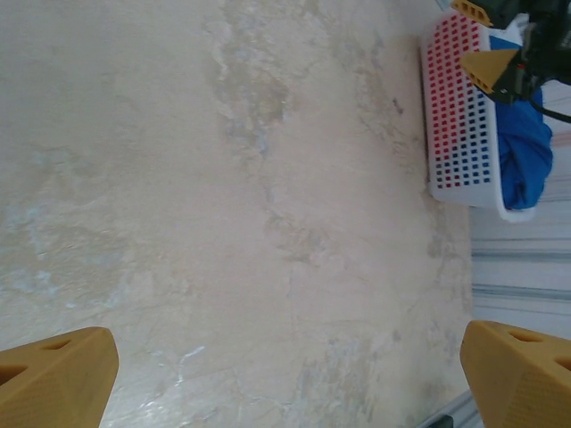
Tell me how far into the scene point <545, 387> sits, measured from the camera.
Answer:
about 6.5 centimeters
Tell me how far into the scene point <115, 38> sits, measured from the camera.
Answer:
about 20.9 centimeters
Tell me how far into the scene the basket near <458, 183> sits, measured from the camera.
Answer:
about 50.5 centimeters
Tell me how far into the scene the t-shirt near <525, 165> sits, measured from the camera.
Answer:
about 56.2 centimeters
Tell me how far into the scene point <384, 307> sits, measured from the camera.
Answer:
about 42.3 centimeters
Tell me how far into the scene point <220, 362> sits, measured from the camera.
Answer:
about 24.9 centimeters
